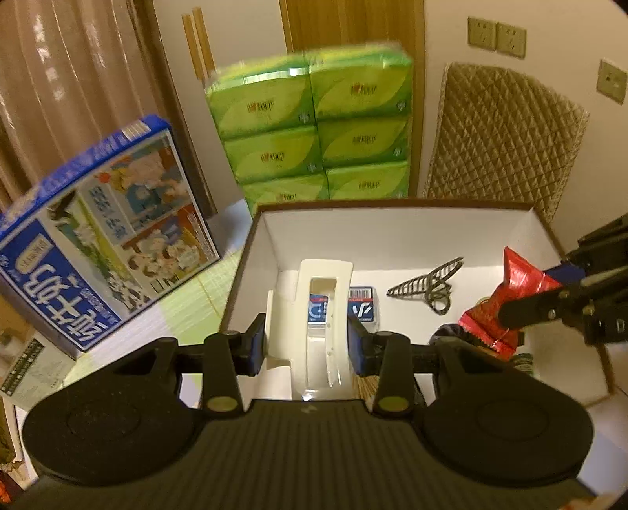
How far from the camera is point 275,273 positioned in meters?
0.38

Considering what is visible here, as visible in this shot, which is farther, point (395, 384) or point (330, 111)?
point (330, 111)

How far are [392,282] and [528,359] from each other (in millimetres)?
201

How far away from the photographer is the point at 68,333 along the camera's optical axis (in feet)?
0.98

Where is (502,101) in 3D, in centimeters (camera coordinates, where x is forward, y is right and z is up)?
(55.4, 49.5, 39.6)

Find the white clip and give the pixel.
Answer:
[314,314]

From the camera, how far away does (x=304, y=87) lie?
12.50 inches

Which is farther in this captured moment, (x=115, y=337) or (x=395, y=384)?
(x=115, y=337)

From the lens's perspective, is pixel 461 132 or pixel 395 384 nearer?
pixel 395 384

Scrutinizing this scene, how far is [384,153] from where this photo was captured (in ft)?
1.32

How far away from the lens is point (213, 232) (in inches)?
19.53

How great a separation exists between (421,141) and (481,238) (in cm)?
65.3

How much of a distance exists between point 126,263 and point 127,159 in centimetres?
14.0

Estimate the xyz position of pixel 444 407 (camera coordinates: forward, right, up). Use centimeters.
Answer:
(5.6, 3.1, -3.5)

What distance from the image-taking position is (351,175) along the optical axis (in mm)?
427

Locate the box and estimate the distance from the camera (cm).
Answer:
(393, 232), 33.4 cm

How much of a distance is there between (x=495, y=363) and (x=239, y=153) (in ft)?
1.27

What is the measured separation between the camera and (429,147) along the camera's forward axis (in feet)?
2.79

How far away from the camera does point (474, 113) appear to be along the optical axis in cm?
63.9
